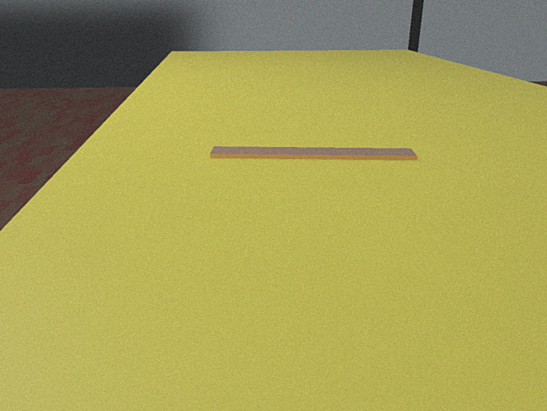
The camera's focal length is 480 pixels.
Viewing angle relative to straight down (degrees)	67 deg
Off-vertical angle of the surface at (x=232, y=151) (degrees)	89 deg
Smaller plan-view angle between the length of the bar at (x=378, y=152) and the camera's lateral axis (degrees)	2 deg
